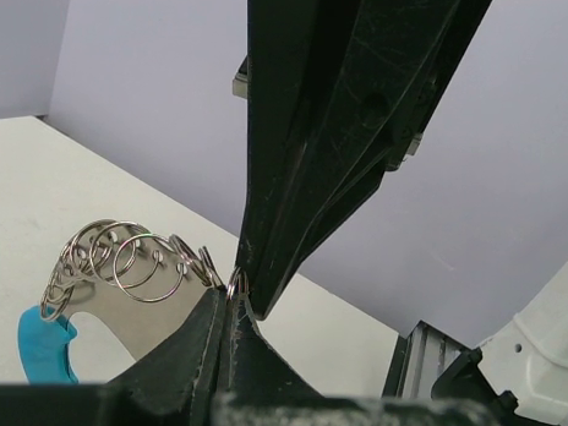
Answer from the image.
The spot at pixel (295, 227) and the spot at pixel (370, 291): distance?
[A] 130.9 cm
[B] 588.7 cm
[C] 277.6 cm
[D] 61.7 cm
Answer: D
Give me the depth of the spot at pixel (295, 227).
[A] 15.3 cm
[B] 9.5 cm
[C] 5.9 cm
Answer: A
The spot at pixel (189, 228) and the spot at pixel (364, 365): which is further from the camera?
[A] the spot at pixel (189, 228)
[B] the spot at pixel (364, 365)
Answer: A
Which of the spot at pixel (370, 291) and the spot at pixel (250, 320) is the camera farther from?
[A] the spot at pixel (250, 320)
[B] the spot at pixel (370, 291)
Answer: B
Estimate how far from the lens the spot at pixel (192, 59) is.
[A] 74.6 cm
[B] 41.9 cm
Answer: A
